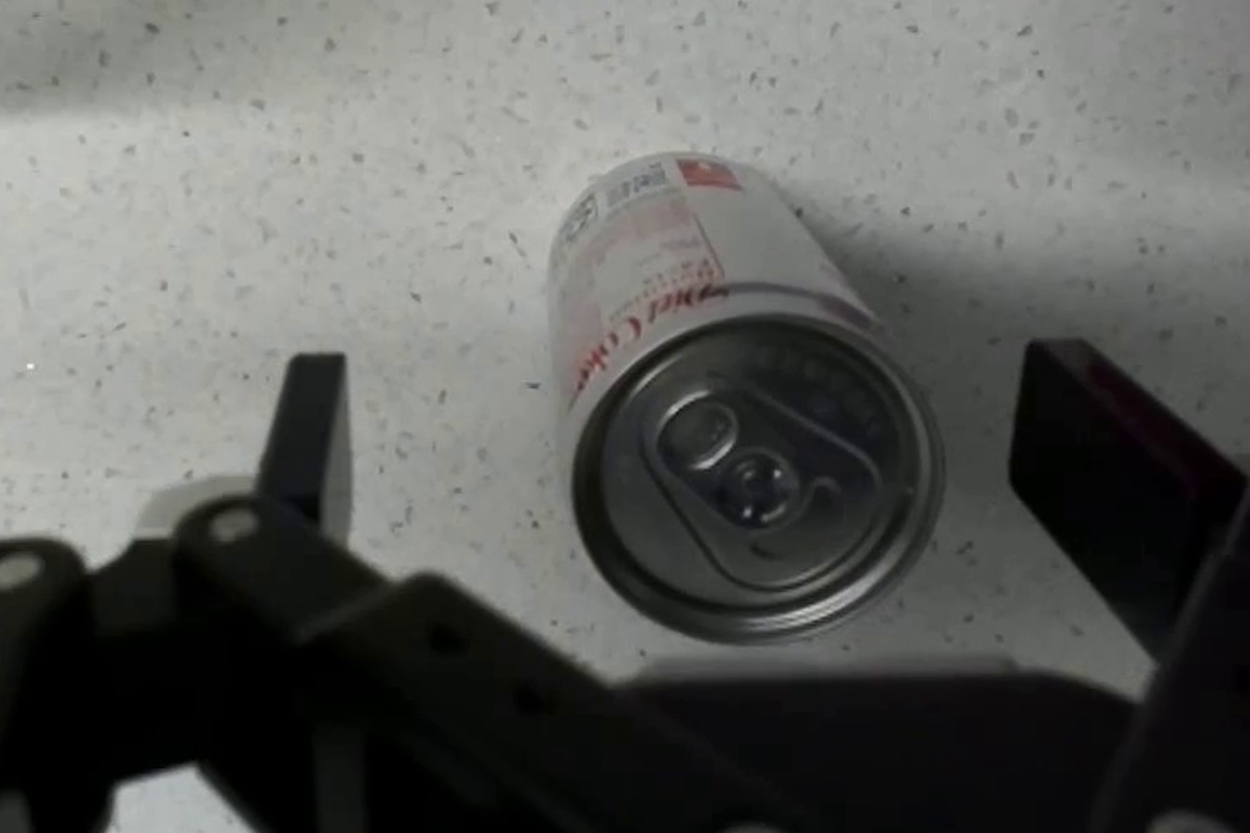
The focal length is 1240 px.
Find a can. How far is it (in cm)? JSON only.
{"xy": [752, 453], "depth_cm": 17.4}
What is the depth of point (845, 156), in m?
0.272
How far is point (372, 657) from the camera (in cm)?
9.0
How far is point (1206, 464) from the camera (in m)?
0.128
